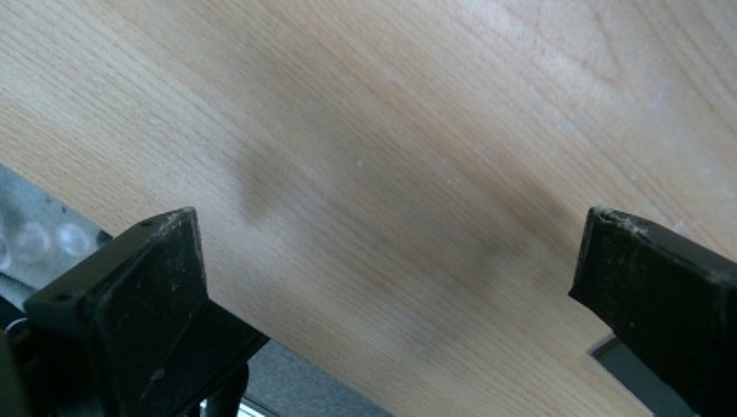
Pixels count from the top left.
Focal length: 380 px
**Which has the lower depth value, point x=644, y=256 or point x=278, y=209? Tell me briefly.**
Between point x=278, y=209 and point x=644, y=256, the nearer to the camera turns out to be point x=644, y=256.

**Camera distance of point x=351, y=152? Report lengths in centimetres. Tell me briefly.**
The range from the camera to point x=351, y=152 is 10.2 cm.

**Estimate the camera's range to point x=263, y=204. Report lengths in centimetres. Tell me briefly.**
Point x=263, y=204 has a depth from the camera of 10.8 cm.

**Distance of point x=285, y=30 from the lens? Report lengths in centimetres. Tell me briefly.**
Point x=285, y=30 appears at a camera distance of 9.2 cm.

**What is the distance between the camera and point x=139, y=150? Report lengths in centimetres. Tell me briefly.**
Point x=139, y=150 sits 10.4 cm from the camera.

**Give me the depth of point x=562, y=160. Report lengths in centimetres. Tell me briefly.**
Seen from the camera, point x=562, y=160 lies at a depth of 10.1 cm.

